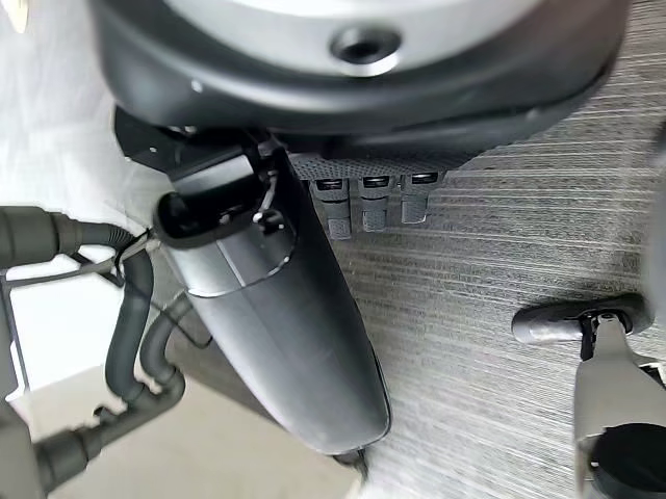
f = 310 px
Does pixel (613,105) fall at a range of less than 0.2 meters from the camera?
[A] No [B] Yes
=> A
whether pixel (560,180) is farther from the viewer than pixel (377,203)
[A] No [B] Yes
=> B
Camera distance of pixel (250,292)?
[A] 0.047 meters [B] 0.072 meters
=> B
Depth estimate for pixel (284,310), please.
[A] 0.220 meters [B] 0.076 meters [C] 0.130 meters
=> B
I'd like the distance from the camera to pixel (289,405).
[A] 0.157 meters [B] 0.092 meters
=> B
